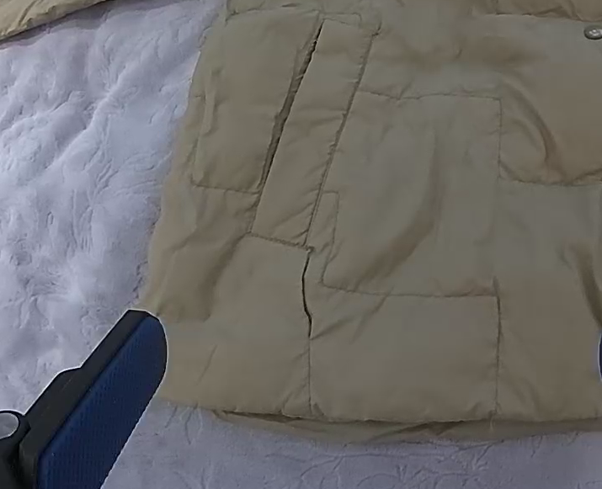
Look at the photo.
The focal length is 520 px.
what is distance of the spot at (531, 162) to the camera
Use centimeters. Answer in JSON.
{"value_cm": 28}
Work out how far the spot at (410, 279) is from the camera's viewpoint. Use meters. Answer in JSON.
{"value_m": 0.28}
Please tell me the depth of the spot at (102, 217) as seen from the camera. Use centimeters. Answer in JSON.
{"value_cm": 35}
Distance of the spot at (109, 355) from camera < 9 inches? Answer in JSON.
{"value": true}
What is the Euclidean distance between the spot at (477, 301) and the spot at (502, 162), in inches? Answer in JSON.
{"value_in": 3}
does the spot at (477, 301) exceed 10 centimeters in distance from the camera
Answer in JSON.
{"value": true}
